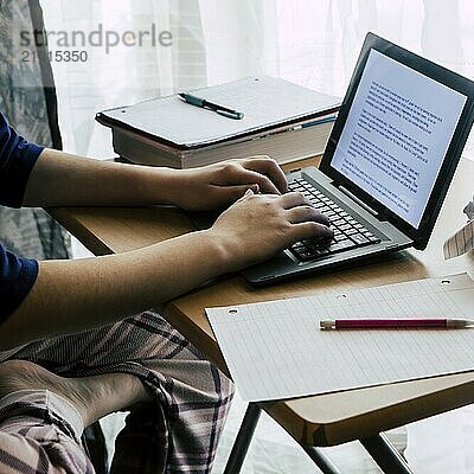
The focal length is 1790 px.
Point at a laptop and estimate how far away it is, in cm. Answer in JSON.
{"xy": [382, 161], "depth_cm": 184.4}
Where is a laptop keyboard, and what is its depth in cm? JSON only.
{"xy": [338, 224], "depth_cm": 181.0}
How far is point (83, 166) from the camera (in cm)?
193.1
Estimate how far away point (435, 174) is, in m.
1.74
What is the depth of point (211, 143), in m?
1.97
